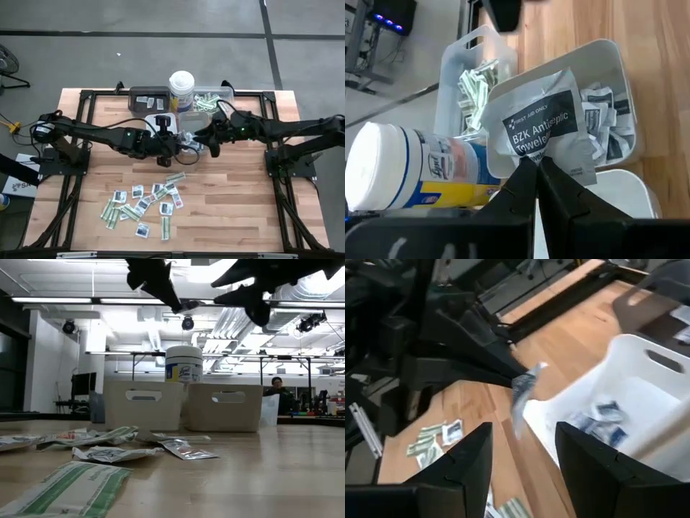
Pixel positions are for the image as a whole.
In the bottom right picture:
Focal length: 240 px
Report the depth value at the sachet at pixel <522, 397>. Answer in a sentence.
The distance from the camera to the sachet at pixel <522, 397> is 0.161 m.
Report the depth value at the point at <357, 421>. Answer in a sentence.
The distance from the camera to the point at <357, 421> is 0.581 m.
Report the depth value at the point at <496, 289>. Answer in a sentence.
The distance from the camera to the point at <496, 289> is 3.486 m.
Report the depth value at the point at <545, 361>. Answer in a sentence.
The distance from the camera to the point at <545, 361> is 0.530 m.
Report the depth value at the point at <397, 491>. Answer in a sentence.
The distance from the camera to the point at <397, 491> is 0.033 m.
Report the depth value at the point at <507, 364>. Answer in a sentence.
The distance from the camera to the point at <507, 364> is 0.163 m.
